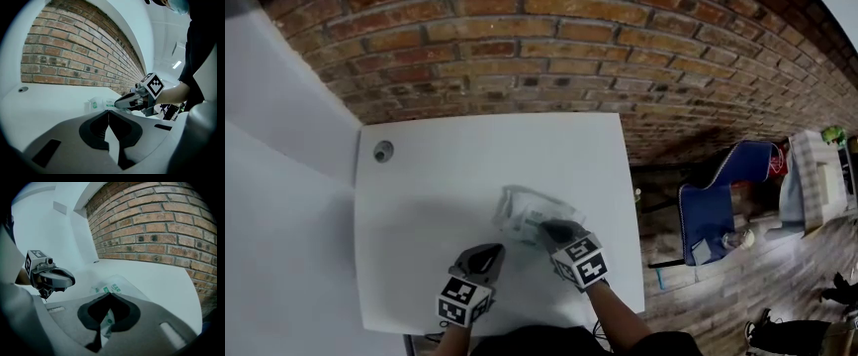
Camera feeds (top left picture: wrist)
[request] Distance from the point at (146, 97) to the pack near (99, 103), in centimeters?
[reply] Around 16.8 centimeters
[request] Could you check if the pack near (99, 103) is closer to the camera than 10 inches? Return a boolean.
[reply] True
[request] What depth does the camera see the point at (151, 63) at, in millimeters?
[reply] Around 1938 millimeters
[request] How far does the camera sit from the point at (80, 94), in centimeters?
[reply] Around 29.1 centimeters
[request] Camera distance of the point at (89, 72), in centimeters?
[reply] Around 40.9 centimeters
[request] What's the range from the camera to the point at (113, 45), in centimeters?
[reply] Around 44.9 centimeters
